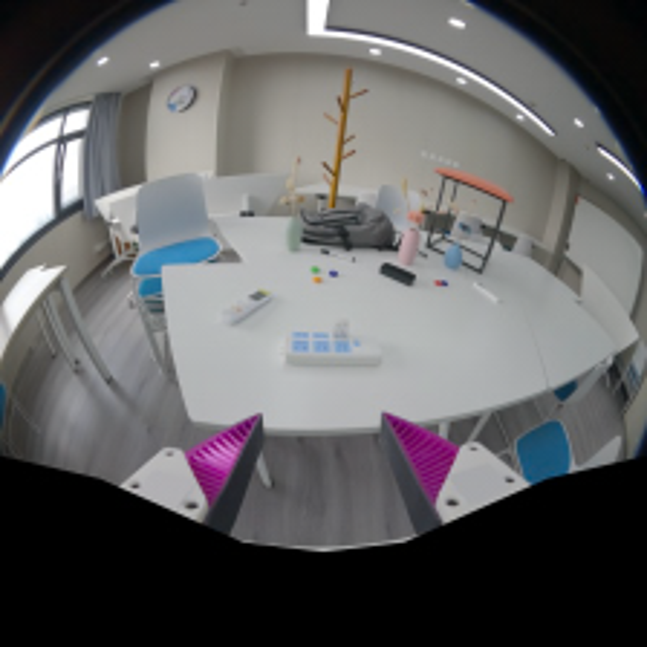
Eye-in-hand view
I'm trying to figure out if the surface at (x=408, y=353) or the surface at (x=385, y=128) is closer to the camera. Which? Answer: The surface at (x=408, y=353).
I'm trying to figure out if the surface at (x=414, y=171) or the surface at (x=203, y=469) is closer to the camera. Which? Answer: The surface at (x=203, y=469).
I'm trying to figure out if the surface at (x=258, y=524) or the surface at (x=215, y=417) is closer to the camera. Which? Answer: The surface at (x=215, y=417).
